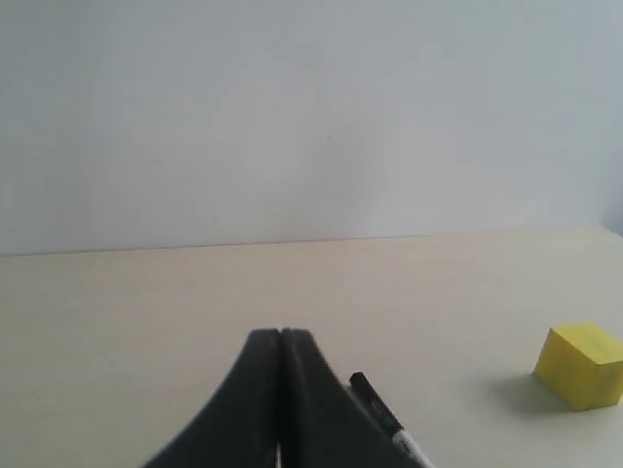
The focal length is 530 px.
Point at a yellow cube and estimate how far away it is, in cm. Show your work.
Location: (584, 364)
Edges: (567, 405), (601, 328)
Size in the image = sqrt((601 - 567)^2 + (405 - 328)^2) = 84 px
Physical size: about 8.9 cm
Depth = focal length * physical size / size in the image = 530 * 8.9 / 84 = 56.2 cm
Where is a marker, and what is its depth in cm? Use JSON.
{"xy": [381, 411], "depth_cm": 47.5}
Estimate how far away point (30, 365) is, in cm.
48.9
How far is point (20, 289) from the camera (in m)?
0.597
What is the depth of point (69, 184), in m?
0.652
